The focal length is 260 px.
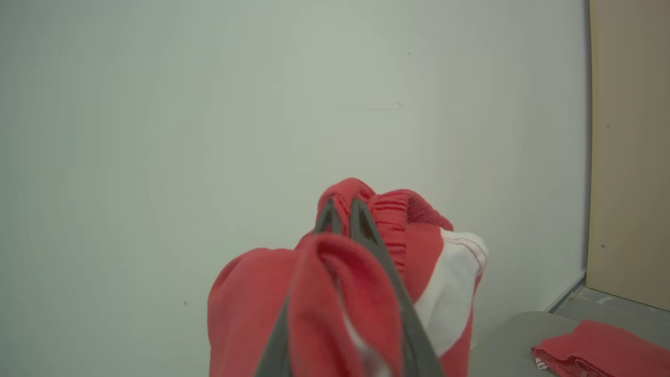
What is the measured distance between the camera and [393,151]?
54.2 cm

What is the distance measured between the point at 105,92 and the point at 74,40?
0.071 meters

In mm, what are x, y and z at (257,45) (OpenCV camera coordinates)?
(-124, -248, 399)

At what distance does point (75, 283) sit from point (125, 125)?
215mm

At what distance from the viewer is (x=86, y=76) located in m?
0.302

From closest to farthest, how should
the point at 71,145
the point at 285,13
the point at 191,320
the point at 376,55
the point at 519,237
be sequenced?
the point at 71,145, the point at 191,320, the point at 285,13, the point at 376,55, the point at 519,237

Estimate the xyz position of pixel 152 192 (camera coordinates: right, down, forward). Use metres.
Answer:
(-0.254, -0.009, 0.344)

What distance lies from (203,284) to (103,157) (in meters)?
0.219

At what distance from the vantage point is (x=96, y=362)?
31.5 cm

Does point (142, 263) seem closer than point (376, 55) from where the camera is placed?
Yes

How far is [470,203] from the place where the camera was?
0.673m

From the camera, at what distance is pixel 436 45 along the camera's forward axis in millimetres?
586

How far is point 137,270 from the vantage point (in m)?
0.338

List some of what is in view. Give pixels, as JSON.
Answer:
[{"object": "garment", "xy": [367, 283]}]

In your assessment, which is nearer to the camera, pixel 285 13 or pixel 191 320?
pixel 191 320

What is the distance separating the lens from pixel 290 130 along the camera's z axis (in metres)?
0.434

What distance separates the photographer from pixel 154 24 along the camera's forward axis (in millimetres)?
333

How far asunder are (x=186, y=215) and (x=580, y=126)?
56.88 inches
